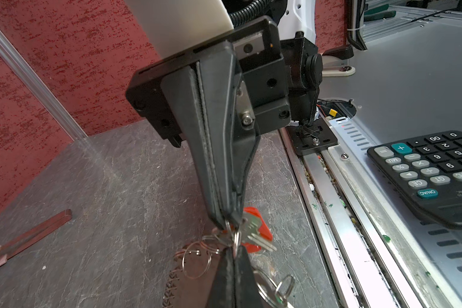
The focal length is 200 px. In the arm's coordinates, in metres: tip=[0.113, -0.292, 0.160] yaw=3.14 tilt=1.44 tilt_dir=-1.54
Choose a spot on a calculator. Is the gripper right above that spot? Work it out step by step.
Calculator: at (456, 181)
Where the gripper would land: (231, 259)
Gap right in the picture ≈ 0.211 m
Gap up in the picture ≈ 0.100 m
Picture right, in the arm's axes = (cos(yaw), sin(yaw)) = (cos(3.14), sin(3.14)) = (-1.000, 0.002)
Picture up, in the arm's axes = (-sin(yaw), cos(yaw)) = (-0.002, -1.000)
Move = gap right × picture right + gap up × picture up = 0.211 × (-1.000, 0.002) + 0.100 × (-0.002, -1.000) = (-0.211, -0.100) m
Goal = tip + move = (0.113, -0.292) + (-0.211, -0.100) = (-0.098, -0.392) m
Distance to move = √((-0.211)² + (-0.100)²) = 0.233 m
Lined up (within 0.02 m)? 0.233 ≥ 0.02, so no
